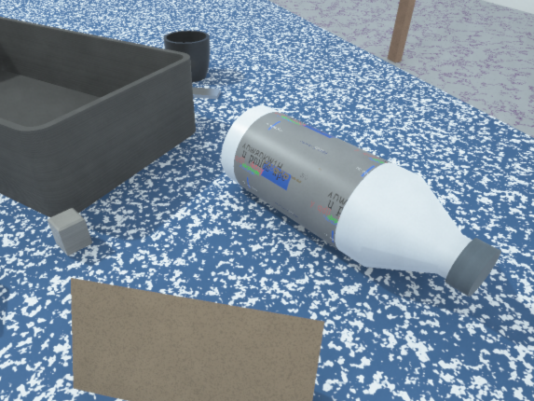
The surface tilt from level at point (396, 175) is 1°.
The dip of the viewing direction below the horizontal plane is 36°.
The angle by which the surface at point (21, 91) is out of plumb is 90°.
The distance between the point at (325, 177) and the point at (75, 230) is 17 cm.
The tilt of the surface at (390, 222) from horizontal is 57°.
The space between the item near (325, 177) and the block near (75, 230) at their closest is 11 cm.
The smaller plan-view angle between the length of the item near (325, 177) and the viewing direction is 45°.
